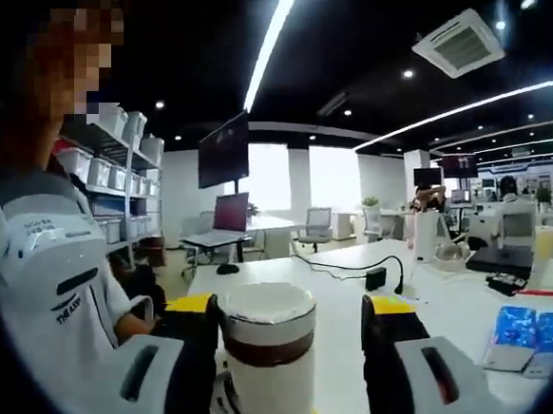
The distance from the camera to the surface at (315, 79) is 269 cm.
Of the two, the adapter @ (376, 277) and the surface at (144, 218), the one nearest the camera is the adapter @ (376, 277).
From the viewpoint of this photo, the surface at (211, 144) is 123 cm away.
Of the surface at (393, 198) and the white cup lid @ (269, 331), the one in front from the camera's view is the white cup lid @ (269, 331).
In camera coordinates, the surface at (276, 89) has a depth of 306 cm.
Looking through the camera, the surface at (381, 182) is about 562 cm away.
